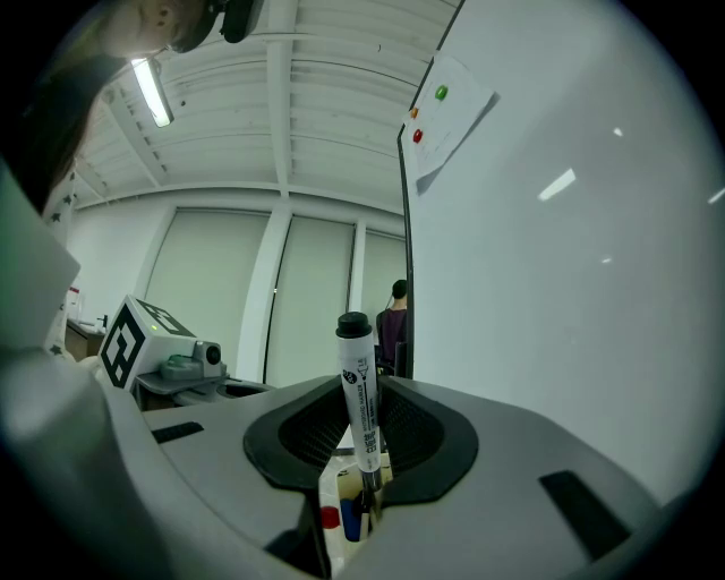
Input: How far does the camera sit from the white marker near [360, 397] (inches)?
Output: 3.3 in
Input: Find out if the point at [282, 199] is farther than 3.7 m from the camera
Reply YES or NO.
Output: NO
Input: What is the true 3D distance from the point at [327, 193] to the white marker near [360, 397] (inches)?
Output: 70.8 in
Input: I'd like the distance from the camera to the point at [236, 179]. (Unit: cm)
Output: 138.6 cm
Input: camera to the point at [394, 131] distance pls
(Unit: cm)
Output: 108.9 cm
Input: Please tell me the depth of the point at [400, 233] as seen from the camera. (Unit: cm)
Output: 180.8 cm
